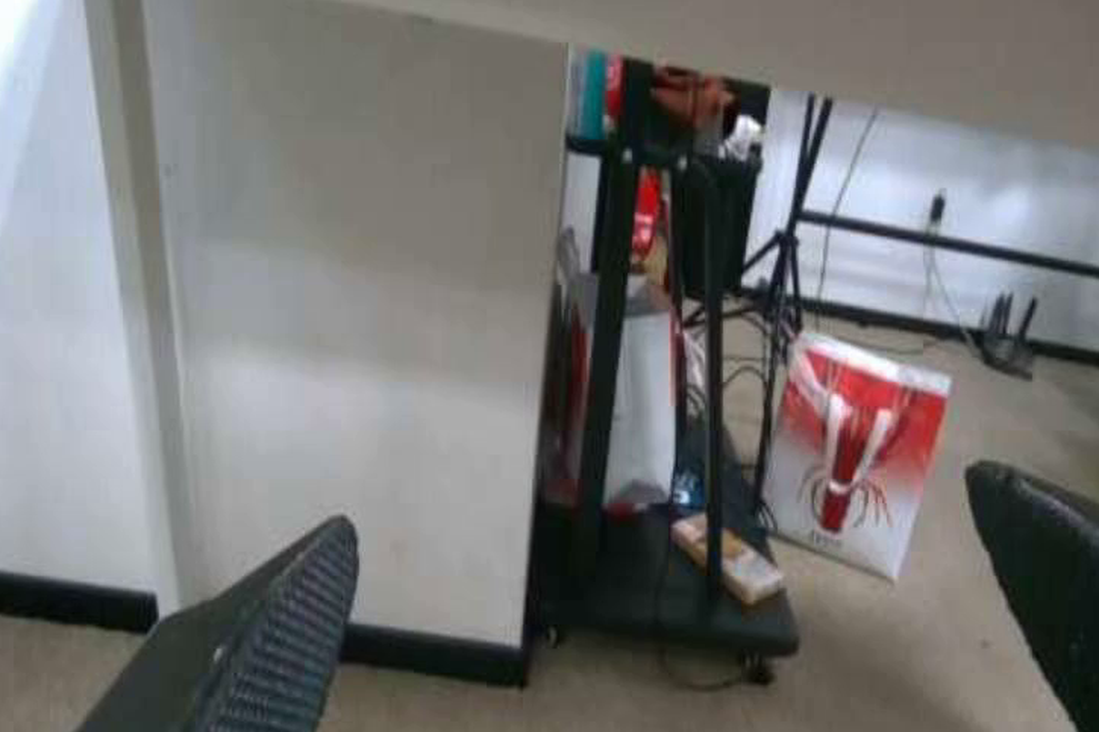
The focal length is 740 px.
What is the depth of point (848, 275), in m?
2.907
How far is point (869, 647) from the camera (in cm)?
122.9
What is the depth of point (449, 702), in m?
0.977
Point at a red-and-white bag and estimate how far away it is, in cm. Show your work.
Position in the image: (861, 414)
Edges: (775, 435), (925, 475)
Span in pixels = sqrt((925 - 775)^2 + (475 - 435)^2) = 155 px
Actual span: about 27.6 cm
Depth = focal length * actual span / span in pixels = 740 * 27.6 / 155 = 131.8 cm
